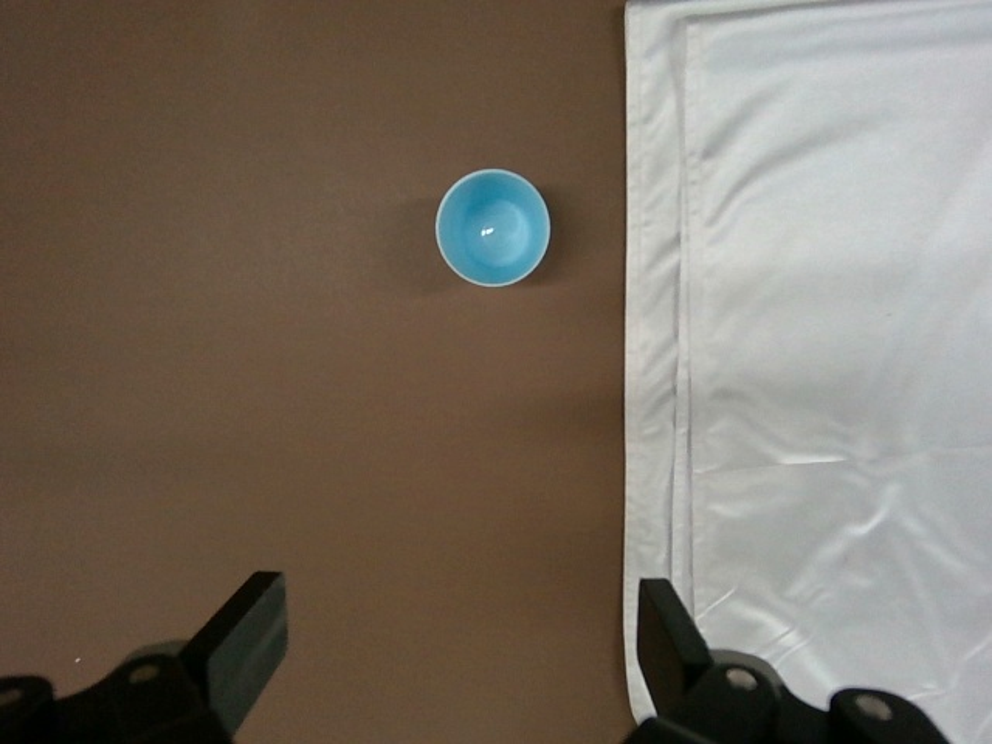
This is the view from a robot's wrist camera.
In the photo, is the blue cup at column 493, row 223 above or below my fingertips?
Above.
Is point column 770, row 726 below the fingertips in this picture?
Yes.
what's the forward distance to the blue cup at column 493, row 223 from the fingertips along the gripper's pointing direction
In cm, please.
~32.8 centimetres.
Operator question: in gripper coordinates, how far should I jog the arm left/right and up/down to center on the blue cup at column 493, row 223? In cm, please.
0.4 centimetres right; 15.7 centimetres up.
